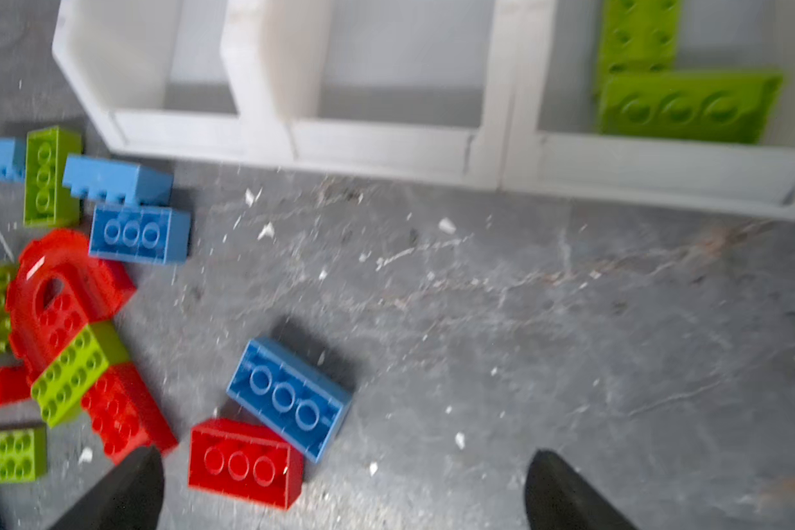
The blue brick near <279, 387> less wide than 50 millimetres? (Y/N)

Y

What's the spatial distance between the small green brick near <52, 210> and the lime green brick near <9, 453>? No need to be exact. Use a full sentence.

Going straight from the small green brick near <52, 210> to the lime green brick near <9, 453> covers 167 millimetres.

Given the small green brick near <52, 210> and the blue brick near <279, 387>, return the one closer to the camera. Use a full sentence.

Between the blue brick near <279, 387> and the small green brick near <52, 210>, the nearer to the camera turns out to be the blue brick.

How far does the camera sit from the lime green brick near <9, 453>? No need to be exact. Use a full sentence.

Looking through the camera, the lime green brick near <9, 453> is about 310 millimetres away.

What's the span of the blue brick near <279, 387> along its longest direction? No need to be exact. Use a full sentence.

Based on the photo, the length of the blue brick near <279, 387> is estimated at 66 millimetres.

